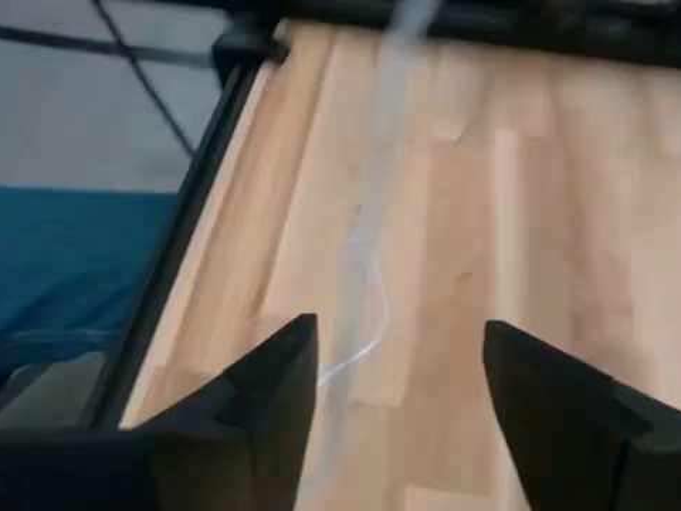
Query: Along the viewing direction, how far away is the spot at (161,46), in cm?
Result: 152.2 cm
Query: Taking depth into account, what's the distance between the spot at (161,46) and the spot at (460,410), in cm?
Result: 163.3 cm
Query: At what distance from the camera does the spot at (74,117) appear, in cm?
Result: 135.6 cm
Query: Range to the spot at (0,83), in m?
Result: 1.425 m
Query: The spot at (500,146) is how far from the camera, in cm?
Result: 32.6 cm
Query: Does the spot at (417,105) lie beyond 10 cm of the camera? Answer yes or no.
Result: yes
